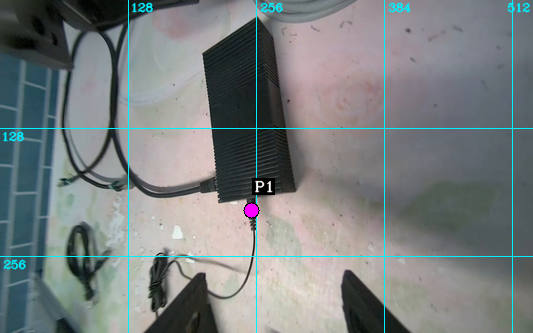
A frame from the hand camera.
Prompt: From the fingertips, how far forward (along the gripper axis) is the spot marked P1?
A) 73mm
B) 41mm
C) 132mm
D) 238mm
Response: A

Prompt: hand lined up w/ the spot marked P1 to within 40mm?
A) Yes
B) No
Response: A

